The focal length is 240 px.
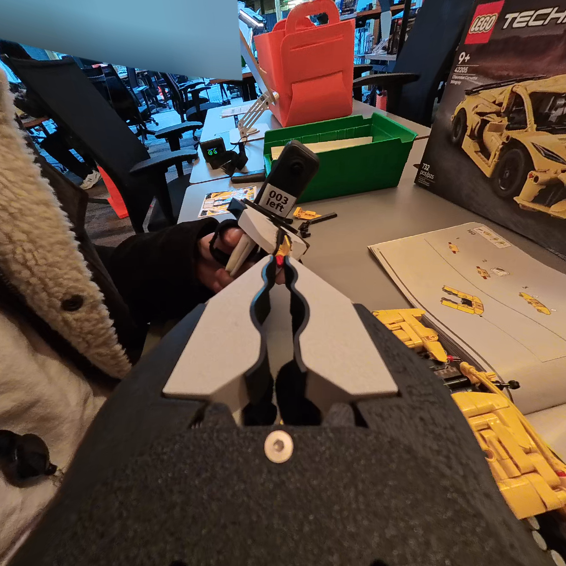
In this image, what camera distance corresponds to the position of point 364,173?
48.8 centimetres

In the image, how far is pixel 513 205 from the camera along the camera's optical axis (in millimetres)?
361

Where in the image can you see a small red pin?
(279, 261)

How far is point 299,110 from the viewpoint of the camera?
0.87 m

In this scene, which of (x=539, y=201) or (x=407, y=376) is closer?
(x=407, y=376)

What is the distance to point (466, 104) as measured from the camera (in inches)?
15.00

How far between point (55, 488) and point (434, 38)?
154.9 cm

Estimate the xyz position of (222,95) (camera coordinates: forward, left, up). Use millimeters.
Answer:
(3160, 806, 2497)

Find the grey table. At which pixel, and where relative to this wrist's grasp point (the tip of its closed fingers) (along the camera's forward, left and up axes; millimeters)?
(352, 245), offset (252, -119, 49)

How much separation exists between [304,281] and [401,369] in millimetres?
53

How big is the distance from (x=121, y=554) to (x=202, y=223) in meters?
0.29

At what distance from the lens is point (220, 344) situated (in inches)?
3.06

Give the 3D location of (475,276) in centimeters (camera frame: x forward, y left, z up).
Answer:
(31.9, -26.0, 0.9)

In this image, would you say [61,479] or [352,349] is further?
[61,479]

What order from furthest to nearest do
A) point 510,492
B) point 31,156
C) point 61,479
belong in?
point 61,479, point 31,156, point 510,492

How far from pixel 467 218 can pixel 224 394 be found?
0.51 metres

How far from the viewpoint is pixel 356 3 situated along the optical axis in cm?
336.8

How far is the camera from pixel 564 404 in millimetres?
202

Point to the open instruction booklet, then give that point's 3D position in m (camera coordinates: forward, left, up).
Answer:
[478,294], at (0.297, -0.244, -0.014)

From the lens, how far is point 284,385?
0.824 ft

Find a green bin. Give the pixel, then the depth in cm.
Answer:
(343, 165), 46.8 cm
